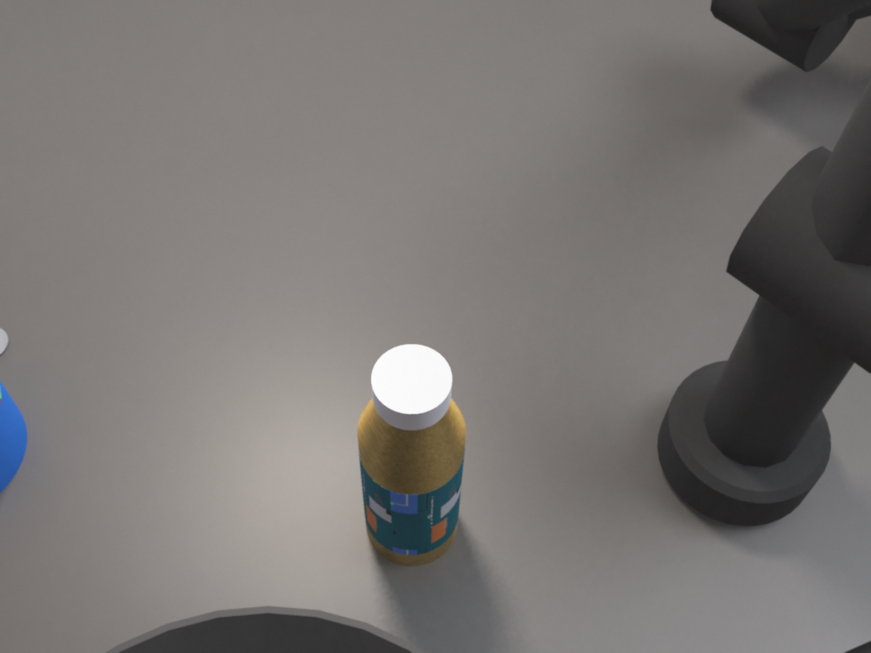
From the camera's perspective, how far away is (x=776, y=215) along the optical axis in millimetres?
369

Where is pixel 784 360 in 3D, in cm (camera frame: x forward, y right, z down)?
(41.1, 13.9, 1.3)

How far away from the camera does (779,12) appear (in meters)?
0.538

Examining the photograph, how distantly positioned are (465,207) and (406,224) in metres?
0.037

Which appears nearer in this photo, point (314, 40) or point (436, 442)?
point (436, 442)

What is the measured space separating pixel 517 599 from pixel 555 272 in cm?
19.1

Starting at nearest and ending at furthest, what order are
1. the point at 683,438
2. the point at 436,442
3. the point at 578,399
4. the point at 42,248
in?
1. the point at 436,442
2. the point at 683,438
3. the point at 578,399
4. the point at 42,248

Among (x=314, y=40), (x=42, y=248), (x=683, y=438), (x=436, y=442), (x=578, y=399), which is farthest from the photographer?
(x=314, y=40)

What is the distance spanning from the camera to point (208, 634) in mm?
430

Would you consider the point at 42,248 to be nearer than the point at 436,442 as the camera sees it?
No

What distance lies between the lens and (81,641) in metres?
0.466

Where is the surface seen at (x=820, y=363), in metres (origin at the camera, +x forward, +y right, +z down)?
(0.405, 0.150, 0.014)

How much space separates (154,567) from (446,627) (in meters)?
0.139

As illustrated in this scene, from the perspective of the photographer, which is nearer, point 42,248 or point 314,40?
point 42,248

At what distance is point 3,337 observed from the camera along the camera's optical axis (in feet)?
1.810

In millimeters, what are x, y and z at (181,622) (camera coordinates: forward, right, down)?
(426, -105, 122)

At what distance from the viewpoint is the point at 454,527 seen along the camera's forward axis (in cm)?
48.0

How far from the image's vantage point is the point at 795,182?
36.9 centimetres

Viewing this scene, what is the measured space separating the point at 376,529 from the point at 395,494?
0.052 m

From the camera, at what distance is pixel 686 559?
49.3 cm

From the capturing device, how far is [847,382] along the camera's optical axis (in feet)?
1.800

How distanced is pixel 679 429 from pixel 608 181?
190mm

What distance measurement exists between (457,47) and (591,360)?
9.93 inches
